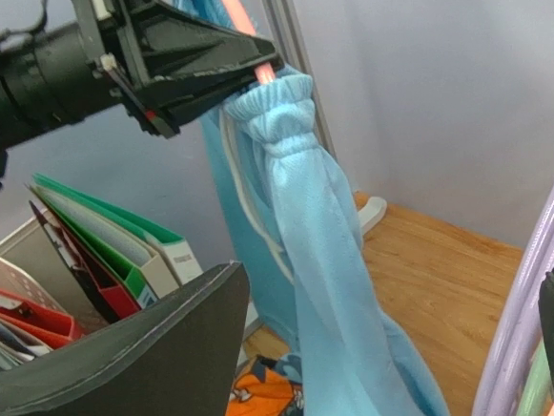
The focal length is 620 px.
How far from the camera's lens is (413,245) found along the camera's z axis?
921 mm

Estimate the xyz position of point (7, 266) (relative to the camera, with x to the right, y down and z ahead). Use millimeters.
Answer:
(-273, 61, 696)

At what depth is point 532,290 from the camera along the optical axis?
26.5cm

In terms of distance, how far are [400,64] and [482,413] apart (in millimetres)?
614

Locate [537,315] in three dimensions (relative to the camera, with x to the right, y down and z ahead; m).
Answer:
(0.116, 0.048, 0.259)

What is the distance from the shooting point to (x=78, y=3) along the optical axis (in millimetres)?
396

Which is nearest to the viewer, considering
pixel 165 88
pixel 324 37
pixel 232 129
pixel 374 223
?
pixel 165 88

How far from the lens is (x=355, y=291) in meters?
0.398

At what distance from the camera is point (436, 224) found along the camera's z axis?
0.942m

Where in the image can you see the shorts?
(340, 341)

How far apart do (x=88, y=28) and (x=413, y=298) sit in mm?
596

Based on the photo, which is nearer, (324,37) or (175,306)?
(175,306)

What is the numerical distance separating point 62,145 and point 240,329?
2.118ft

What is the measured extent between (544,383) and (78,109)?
0.316m

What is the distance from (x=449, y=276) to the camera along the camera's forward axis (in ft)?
2.806

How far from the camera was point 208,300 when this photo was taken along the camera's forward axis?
129mm

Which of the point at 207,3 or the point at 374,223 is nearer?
the point at 207,3

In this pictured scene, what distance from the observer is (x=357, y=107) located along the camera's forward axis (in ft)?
3.065
